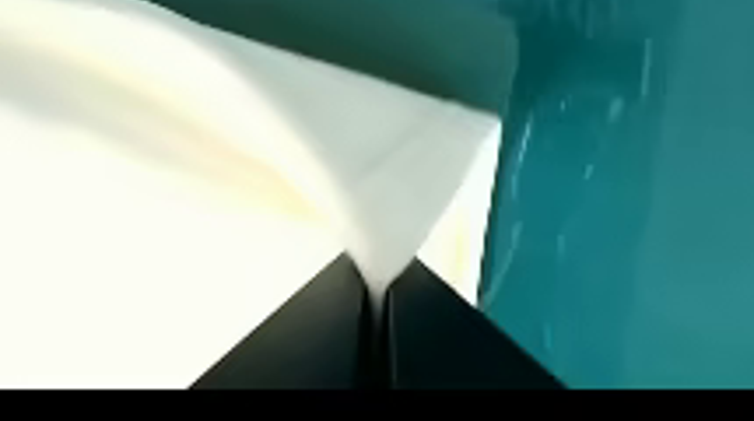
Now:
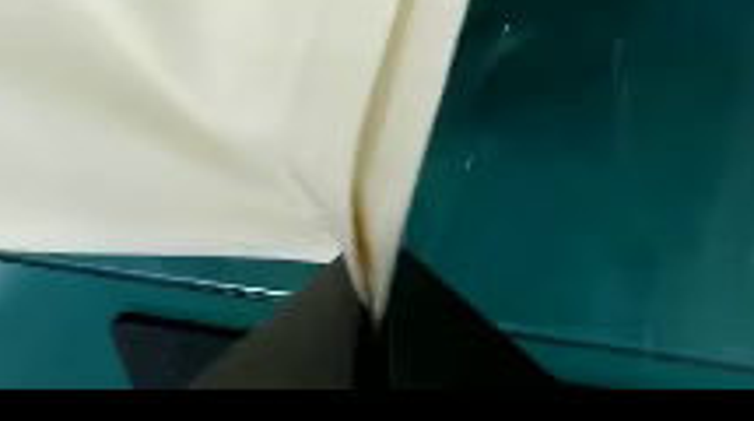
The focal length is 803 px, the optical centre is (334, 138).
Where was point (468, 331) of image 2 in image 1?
on the gripper
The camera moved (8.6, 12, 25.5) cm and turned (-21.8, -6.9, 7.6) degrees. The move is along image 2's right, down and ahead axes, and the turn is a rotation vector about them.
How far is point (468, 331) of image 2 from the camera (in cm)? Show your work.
In image 1: it moves with the camera, so can't triangulate
Depth: about 11.9 cm
